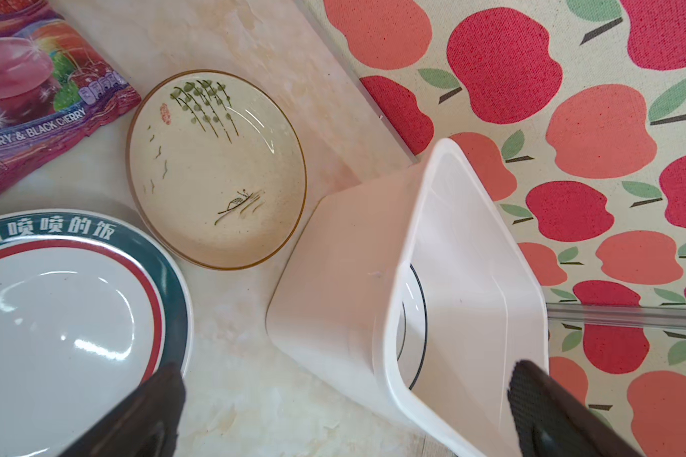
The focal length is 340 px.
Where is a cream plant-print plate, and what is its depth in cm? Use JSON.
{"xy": [214, 150], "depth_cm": 33.2}
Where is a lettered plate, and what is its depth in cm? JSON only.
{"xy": [34, 312], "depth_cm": 22.2}
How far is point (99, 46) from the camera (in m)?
0.28
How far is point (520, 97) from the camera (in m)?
0.51
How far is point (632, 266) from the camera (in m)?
0.72
